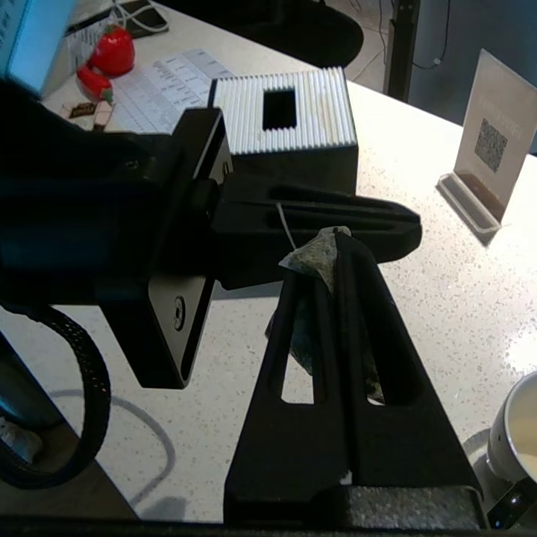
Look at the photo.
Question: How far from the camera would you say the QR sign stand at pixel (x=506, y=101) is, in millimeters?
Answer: Around 467 millimeters.

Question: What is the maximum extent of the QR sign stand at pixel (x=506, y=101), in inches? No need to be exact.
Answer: 7 inches end to end.

